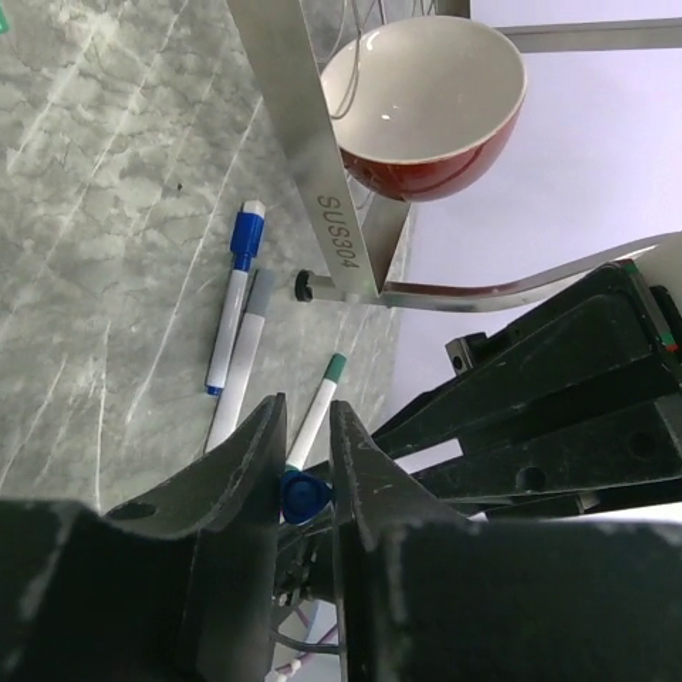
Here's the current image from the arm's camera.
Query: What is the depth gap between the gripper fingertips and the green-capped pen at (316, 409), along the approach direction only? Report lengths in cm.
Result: 17.1
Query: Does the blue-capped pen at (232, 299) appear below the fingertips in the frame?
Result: no
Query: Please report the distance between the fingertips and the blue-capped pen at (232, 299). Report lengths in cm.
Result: 17.4
